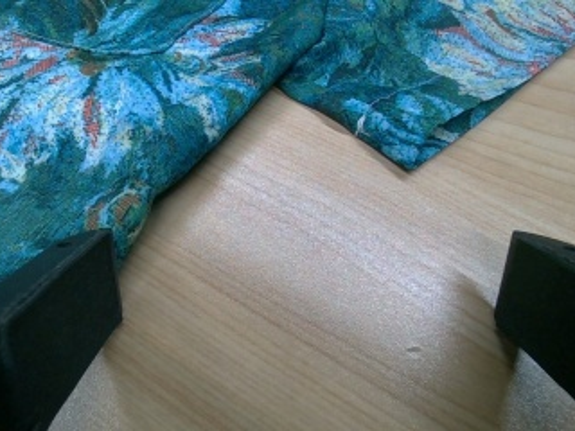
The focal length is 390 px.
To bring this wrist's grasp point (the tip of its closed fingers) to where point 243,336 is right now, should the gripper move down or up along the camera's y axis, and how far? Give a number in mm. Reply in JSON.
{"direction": "down", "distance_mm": 23}

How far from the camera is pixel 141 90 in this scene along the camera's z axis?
0.111 meters

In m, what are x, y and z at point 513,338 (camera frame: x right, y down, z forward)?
(0.050, 0.027, 0.088)

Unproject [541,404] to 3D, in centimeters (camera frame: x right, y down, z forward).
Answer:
(5.7, 4.3, 9.0)

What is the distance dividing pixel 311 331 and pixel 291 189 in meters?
0.040

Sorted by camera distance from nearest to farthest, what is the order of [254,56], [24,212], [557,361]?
1. [557,361]
2. [24,212]
3. [254,56]

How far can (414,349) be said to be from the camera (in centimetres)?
9.4

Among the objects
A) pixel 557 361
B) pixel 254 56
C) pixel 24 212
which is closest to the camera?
pixel 557 361

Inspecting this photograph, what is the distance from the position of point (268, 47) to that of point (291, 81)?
0.51 inches

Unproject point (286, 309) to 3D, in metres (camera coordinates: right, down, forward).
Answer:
(0.000, 0.024, 0.098)

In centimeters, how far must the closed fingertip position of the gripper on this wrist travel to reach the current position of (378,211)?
2.3

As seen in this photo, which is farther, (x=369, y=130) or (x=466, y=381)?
(x=369, y=130)

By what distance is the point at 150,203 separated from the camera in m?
0.102

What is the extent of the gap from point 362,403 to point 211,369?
0.116 ft

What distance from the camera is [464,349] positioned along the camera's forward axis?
0.311 feet

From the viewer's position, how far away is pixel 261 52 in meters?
0.123

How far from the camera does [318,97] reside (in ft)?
0.413

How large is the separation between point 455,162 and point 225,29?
3.48 inches

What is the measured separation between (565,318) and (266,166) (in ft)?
0.260

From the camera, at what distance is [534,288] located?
0.077 meters

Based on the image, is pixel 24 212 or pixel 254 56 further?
pixel 254 56

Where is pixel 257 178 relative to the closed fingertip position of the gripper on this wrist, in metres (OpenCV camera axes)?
(-0.013, -0.017, 0.002)

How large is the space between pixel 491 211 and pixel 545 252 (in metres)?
0.040

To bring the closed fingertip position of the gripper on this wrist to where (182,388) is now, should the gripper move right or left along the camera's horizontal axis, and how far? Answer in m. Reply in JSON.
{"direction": "left", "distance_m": 0.028}

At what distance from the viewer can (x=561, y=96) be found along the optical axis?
0.436ft

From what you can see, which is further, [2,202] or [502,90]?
[502,90]

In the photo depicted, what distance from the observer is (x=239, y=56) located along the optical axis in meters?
0.123
